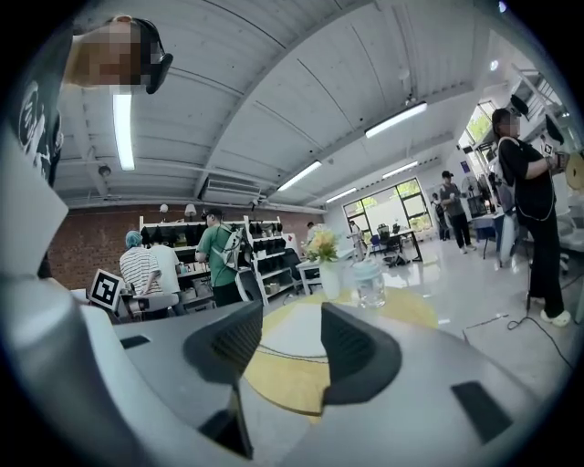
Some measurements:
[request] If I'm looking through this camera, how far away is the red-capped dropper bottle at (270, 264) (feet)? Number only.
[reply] not in frame
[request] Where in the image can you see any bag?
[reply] (290, 339)
